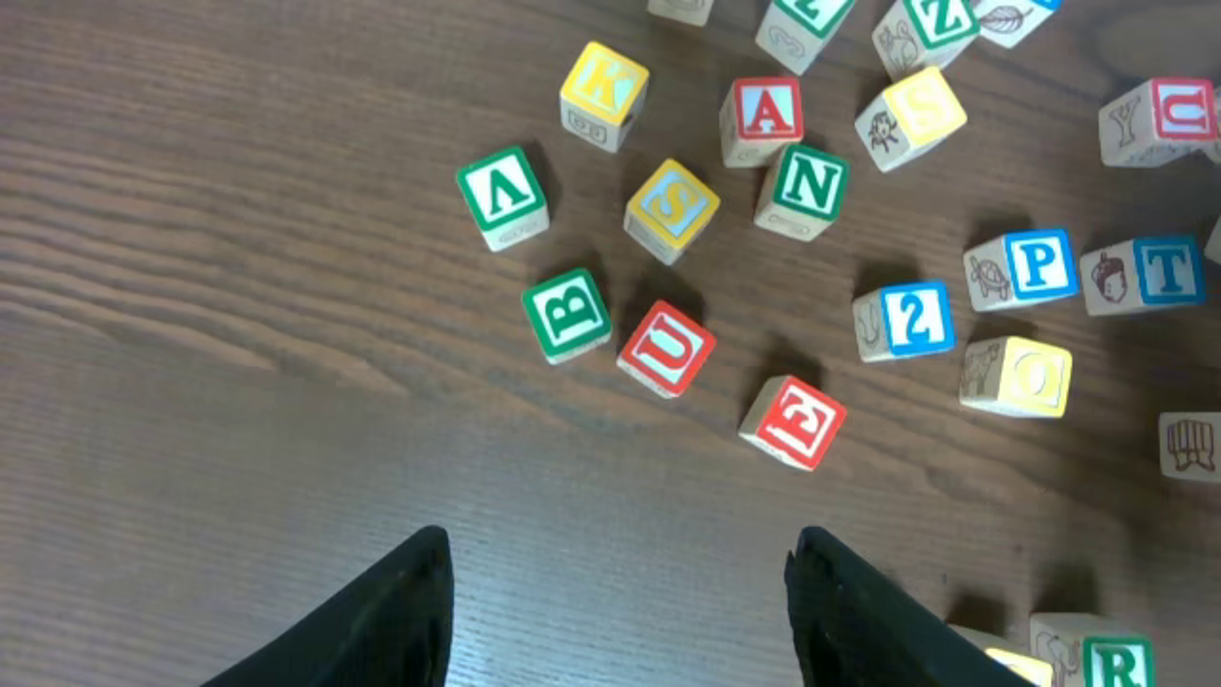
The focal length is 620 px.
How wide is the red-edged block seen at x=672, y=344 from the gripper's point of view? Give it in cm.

3.1 centimeters

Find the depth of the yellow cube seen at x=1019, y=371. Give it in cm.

26.2 centimeters

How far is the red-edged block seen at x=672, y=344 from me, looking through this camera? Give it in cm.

25.6 centimeters

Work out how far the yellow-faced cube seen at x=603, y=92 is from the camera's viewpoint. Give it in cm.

26.7 centimeters

